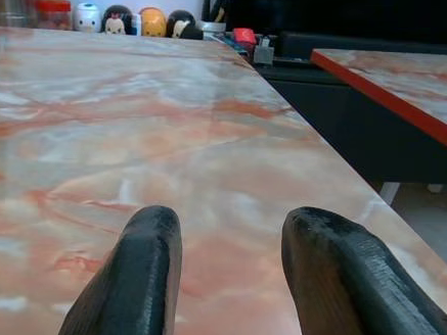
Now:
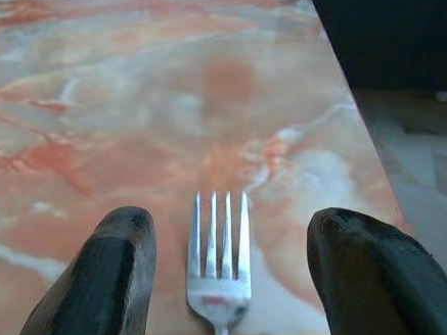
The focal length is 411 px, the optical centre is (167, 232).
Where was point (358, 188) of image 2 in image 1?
[431, 276]
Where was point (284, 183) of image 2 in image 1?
hidden
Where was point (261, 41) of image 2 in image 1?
[277, 145]
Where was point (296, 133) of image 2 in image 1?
hidden
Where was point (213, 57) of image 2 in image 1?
[244, 160]
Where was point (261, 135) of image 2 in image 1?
hidden
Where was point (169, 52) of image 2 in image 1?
[202, 155]
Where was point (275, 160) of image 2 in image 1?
hidden
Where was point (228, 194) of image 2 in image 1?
hidden
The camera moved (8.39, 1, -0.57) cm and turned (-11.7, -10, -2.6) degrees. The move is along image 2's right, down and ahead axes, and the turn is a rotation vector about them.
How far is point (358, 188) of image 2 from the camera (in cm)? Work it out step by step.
Same point in image 1: (431, 276)
Lens distortion: small
Without the rotation = (431, 276) rotated by (11.7, 10, 2.6) degrees = (544, 207)
Parallax in x = 544 − 358 = 186 px
Pixels from centre = 544 − 167 = 377 px
Depth = (focal length × move right − pixels from centre × move ahead) ÷ parallax = (411 × 8.39 − 377 × (-0.57)) ÷ 186 = (3448.29 − (-214.89)) ÷ 186 = 3663.18 ÷ 186 = 19.7 cm
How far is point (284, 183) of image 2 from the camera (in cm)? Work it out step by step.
Same point in image 1: hidden, so can't triangulate
Depth by eye ≈ 19.6 cm
